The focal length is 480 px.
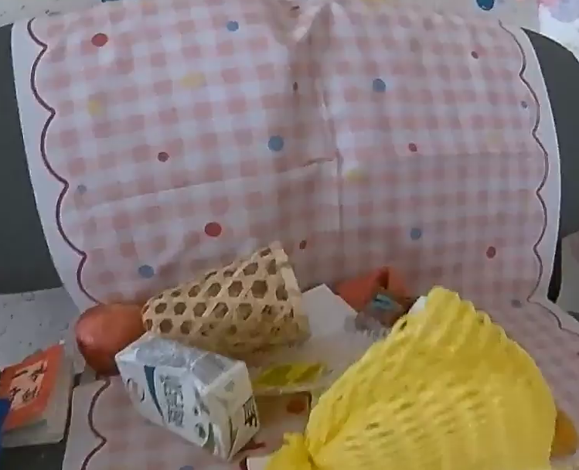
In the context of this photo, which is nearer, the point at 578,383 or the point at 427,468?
the point at 427,468

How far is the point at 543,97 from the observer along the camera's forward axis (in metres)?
0.520

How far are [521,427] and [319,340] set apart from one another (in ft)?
0.734

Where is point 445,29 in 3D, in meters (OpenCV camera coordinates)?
(0.185, -0.244, 0.496)

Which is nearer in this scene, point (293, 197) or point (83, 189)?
point (83, 189)

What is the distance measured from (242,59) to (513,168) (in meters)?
0.326

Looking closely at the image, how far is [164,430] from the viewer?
34.6cm

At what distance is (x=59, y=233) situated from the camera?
41.4 centimetres

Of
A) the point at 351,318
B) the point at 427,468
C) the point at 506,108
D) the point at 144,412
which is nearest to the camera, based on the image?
the point at 427,468

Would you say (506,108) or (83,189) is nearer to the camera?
(83,189)

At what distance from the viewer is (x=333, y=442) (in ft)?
0.803

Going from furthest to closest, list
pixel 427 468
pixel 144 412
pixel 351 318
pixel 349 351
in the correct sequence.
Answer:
pixel 351 318 > pixel 349 351 > pixel 144 412 > pixel 427 468

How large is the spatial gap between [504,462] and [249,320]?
22.6cm

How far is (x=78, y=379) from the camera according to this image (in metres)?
0.401

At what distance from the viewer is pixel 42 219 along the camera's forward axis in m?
0.407

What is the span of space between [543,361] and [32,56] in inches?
23.50

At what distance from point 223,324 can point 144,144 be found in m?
0.178

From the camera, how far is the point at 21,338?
20.95 inches

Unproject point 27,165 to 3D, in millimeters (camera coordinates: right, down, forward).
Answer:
(-237, -78, 397)

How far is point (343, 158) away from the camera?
0.467 meters

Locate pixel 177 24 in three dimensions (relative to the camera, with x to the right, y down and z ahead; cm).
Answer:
(-9.4, -20.7, 41.7)

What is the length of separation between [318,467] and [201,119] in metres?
0.309

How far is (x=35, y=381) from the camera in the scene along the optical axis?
0.365 meters
